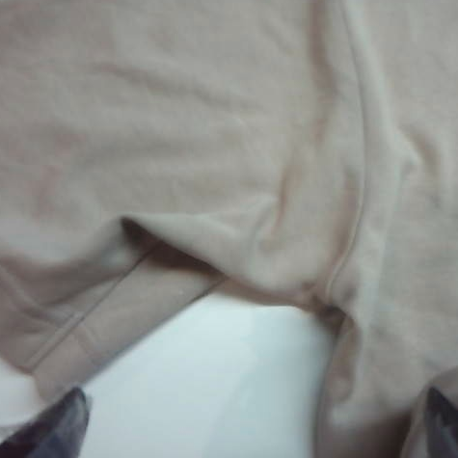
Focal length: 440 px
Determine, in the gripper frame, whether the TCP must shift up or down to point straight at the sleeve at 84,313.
Down

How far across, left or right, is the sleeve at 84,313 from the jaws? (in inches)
Left: 2.8 inches

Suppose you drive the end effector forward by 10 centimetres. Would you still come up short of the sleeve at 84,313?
No

